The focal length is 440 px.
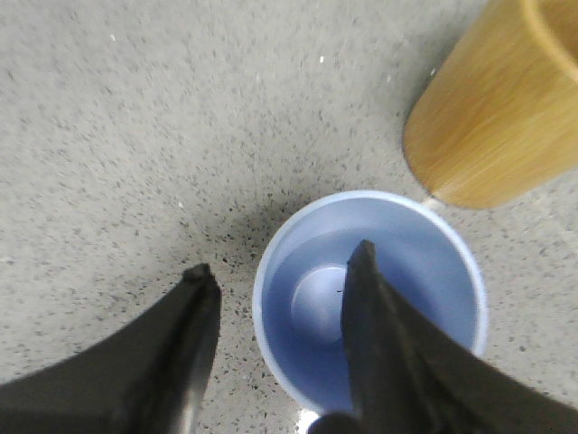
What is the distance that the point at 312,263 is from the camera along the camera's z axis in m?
0.247

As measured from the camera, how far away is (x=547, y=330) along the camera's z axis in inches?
9.84

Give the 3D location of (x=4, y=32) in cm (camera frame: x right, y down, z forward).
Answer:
(-18.5, -10.7, 28.9)

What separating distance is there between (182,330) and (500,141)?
0.519 feet

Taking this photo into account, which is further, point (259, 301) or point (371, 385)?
point (259, 301)

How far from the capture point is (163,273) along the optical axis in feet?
0.828

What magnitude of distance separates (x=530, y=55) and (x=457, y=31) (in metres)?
0.164

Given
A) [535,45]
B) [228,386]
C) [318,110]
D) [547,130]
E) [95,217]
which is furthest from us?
[318,110]

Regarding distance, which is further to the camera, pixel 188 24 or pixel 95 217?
pixel 188 24

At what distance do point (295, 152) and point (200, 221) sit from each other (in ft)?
0.235

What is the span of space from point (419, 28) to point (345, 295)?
0.230 metres

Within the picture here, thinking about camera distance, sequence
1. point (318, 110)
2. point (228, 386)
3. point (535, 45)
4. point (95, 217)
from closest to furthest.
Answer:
point (535, 45) < point (228, 386) < point (95, 217) < point (318, 110)

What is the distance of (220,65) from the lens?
0.287 meters

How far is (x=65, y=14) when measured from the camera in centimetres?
29.3

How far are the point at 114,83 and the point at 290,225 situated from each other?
0.189 meters

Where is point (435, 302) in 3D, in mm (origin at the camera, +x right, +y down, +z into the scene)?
(57, 41, 174)

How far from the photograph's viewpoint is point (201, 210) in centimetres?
26.3

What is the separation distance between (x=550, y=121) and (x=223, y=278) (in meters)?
0.177

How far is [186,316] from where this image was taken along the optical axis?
0.090m

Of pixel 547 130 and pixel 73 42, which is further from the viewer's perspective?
pixel 73 42

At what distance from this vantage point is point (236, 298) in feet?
0.819

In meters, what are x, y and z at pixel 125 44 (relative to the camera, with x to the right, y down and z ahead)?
(-0.107, -0.098, 0.289)

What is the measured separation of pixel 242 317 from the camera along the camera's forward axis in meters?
0.247
